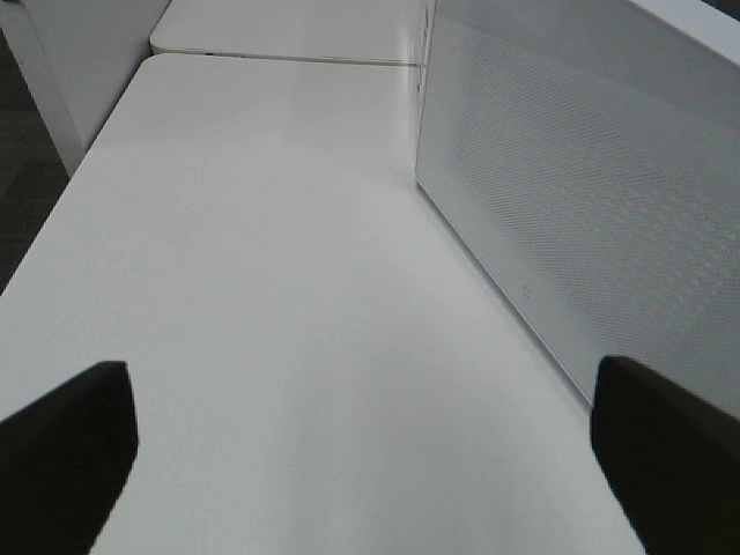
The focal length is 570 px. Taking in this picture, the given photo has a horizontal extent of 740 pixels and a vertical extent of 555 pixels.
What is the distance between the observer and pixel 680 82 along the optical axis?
0.249m

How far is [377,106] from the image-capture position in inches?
24.06

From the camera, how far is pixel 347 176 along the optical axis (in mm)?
537

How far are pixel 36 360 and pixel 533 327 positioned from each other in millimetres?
354

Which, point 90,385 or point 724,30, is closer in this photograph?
point 90,385

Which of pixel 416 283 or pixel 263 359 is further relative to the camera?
pixel 416 283

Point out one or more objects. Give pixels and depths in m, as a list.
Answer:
- microwave door [578, 197]: 0.331 m

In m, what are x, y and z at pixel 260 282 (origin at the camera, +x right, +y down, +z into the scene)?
(-0.085, 0.024, 0.452)

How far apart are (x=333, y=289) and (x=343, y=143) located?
0.603 ft

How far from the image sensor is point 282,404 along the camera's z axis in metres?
0.383

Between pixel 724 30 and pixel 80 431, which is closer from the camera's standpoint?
pixel 80 431

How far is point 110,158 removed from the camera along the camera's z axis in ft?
1.813

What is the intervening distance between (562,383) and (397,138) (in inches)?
11.52

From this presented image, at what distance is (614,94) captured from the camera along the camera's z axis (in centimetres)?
28.4

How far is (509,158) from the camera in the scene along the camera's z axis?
0.383 m

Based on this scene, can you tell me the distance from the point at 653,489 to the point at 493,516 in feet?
0.860

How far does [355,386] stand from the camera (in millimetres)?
391

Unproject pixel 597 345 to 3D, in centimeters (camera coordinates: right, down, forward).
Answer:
(14.2, 5.8, 35.6)
